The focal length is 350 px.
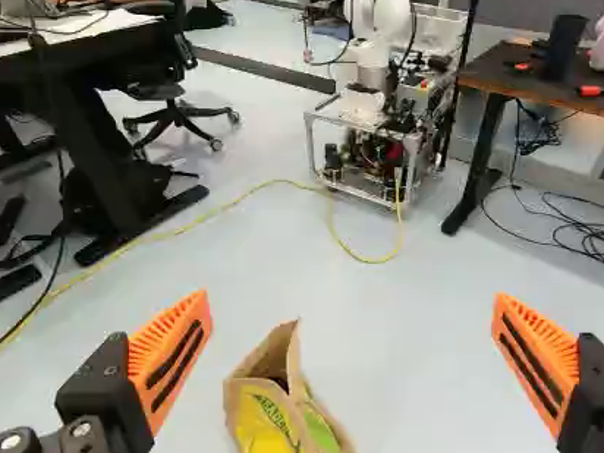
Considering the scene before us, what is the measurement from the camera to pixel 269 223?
1536mm

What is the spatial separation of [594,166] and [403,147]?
877mm

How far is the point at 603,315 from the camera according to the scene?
3.339 feet

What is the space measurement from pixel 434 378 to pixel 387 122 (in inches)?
35.01

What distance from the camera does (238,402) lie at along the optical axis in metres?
0.772

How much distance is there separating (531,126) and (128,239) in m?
1.724

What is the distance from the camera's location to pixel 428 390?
3.053 ft

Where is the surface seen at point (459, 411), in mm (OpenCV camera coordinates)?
(419, 493, 880)

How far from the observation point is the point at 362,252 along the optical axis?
1350mm

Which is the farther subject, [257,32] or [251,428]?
[257,32]

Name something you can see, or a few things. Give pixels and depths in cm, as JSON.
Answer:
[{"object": "black cup", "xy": [566, 47], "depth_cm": 87.9}]

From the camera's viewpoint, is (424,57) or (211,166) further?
(211,166)

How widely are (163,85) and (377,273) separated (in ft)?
4.592

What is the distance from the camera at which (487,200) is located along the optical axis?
4.976 feet

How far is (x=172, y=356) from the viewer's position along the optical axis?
0.484ft

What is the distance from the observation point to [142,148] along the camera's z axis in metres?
2.080

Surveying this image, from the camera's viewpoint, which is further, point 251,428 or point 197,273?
point 197,273

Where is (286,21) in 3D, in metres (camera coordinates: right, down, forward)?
(-0.169, -2.519, 4.390)
